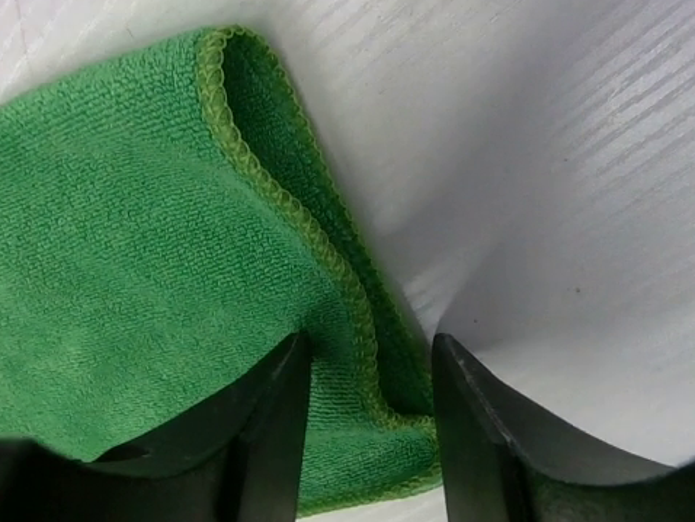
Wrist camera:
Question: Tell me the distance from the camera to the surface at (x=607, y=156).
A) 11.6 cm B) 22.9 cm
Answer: A

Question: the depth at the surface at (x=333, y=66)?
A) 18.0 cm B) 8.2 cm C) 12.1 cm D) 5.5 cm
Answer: C

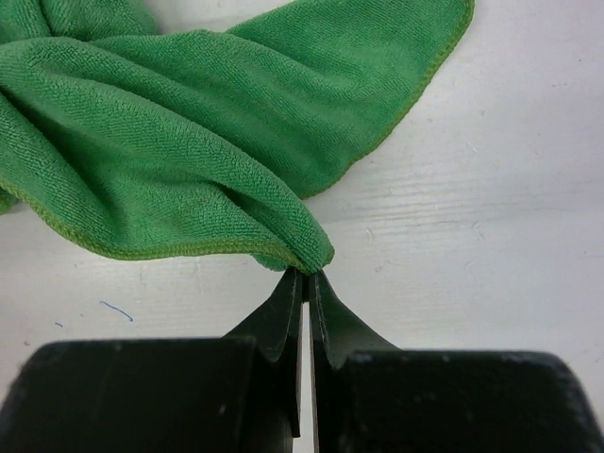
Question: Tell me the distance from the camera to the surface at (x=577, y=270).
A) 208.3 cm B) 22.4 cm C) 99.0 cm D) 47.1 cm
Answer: B

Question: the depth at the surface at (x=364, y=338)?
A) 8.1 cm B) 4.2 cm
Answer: A

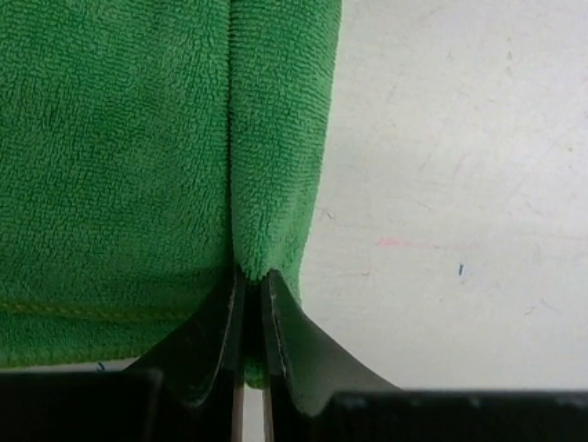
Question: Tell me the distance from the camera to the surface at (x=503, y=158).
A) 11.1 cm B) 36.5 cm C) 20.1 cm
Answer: C

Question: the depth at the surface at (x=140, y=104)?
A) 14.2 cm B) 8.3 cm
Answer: A

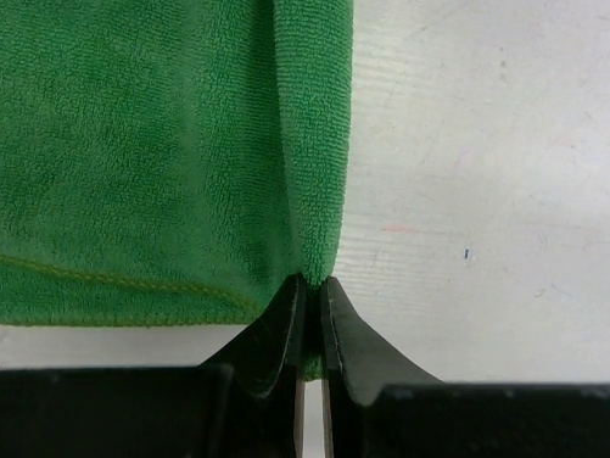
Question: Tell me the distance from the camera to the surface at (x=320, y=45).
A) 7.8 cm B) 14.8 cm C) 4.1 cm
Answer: B

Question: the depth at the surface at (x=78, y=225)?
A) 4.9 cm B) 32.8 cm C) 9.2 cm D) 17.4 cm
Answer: D

